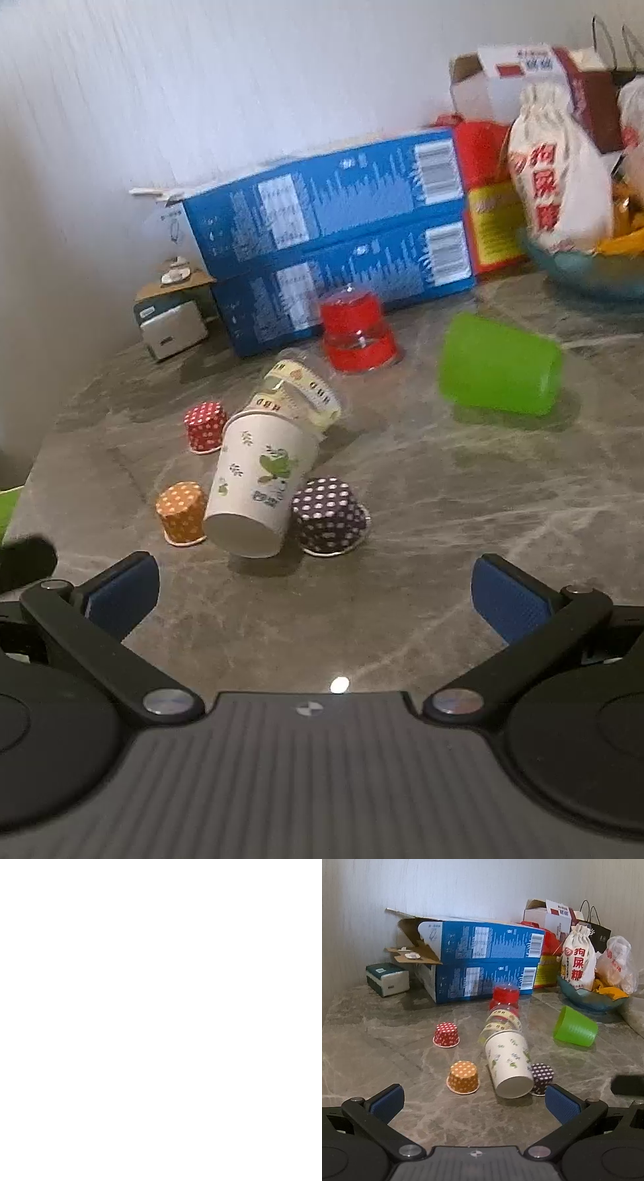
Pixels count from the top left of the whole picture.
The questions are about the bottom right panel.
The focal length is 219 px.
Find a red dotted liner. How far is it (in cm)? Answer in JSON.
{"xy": [446, 1035], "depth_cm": 38.1}
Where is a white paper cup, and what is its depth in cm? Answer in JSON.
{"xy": [509, 1062], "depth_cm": 28.1}
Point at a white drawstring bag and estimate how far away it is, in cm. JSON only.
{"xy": [578, 961], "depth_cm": 52.7}
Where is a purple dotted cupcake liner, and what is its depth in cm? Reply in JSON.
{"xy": [543, 1077], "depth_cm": 29.8}
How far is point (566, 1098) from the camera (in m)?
0.109
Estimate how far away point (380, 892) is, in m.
0.511
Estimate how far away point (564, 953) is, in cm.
55.9
